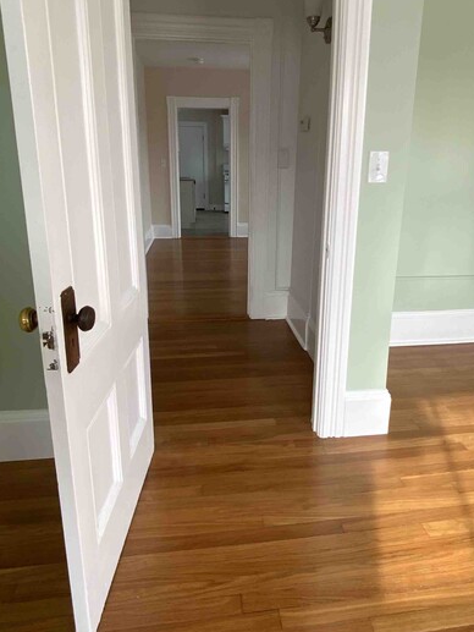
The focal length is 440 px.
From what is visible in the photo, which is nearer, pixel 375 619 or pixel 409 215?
pixel 375 619

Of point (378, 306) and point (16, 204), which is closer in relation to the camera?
point (16, 204)

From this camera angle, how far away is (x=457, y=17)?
7.93 feet

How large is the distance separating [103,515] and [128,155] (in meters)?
1.16

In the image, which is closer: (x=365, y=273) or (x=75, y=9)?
(x=75, y=9)

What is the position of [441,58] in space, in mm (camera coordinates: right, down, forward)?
(1274, -1611, 2497)

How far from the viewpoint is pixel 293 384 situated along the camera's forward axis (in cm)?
263

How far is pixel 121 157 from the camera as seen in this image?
147 centimetres

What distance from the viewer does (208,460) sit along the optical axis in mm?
2043

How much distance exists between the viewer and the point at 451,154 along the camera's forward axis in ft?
8.90

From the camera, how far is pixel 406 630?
1.35m

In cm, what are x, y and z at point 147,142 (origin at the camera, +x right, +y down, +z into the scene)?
(-128, -253, 613)

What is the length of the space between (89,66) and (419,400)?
2239mm

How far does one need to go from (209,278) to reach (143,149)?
2.24 meters

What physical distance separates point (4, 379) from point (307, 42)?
8.83ft

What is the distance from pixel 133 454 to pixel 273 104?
252cm

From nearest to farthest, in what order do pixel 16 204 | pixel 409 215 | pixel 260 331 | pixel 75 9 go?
pixel 75 9 → pixel 16 204 → pixel 409 215 → pixel 260 331

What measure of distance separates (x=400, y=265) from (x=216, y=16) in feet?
7.06

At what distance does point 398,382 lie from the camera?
8.61ft

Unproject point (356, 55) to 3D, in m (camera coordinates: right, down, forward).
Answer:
(0.46, -1.00, 1.55)

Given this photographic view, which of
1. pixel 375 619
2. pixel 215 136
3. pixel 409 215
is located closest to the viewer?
pixel 375 619

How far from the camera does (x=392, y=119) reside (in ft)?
5.49

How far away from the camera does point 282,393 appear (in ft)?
8.36
